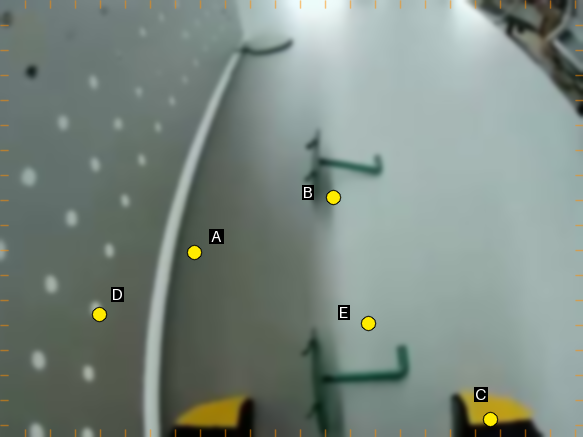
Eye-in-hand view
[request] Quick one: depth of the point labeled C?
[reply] 0.063 metres
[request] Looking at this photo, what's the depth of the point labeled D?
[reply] 0.103 metres
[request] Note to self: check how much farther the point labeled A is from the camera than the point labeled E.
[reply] 0.038 metres
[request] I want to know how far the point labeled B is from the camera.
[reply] 0.170 metres
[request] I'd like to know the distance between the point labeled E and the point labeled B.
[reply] 0.074 metres
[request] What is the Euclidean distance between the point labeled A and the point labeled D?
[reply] 0.070 metres
